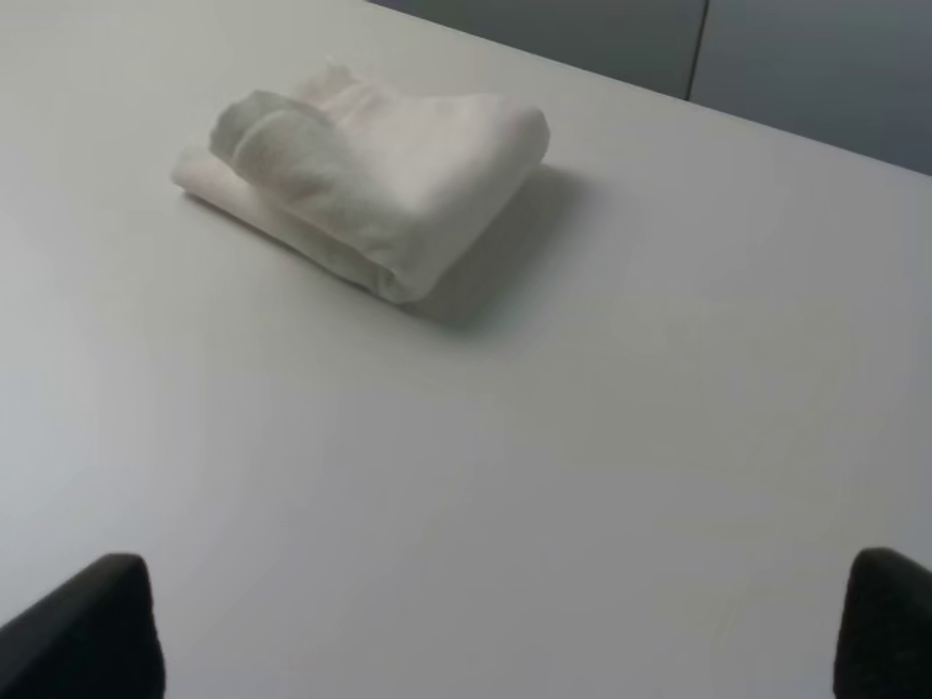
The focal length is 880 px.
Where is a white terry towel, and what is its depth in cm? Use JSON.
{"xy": [396, 178], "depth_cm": 53.7}
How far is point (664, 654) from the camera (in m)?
0.379
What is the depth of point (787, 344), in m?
0.496
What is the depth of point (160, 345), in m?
0.492
